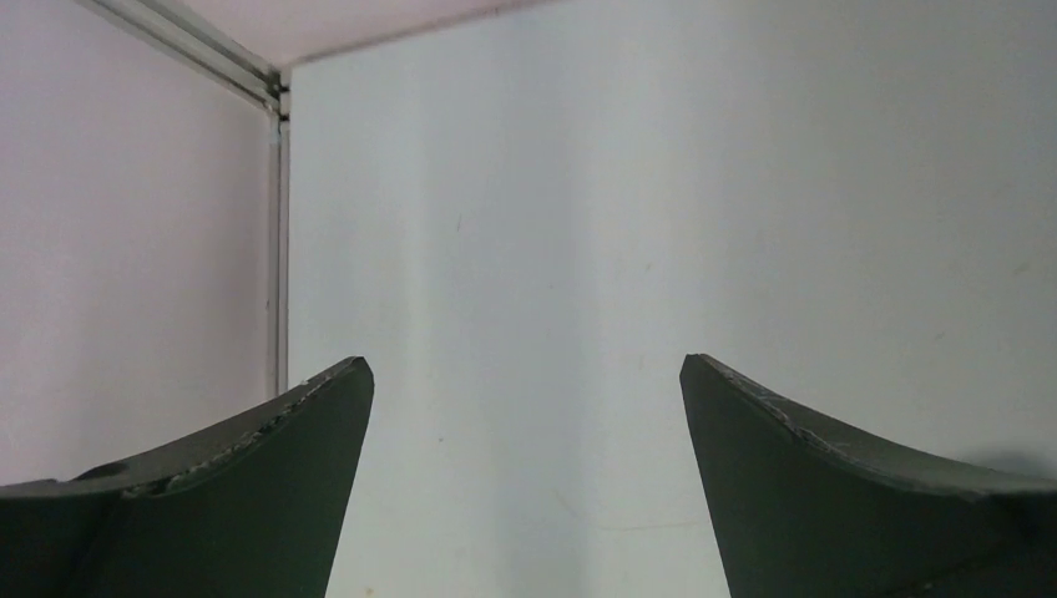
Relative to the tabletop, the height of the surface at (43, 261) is 144 millimetres.
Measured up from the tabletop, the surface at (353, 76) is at 0 millimetres.
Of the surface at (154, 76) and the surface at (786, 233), the surface at (786, 233) is lower.
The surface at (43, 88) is 152 millimetres above the tabletop.
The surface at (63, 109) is 140 millimetres above the tabletop.
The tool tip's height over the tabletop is 238 millimetres.
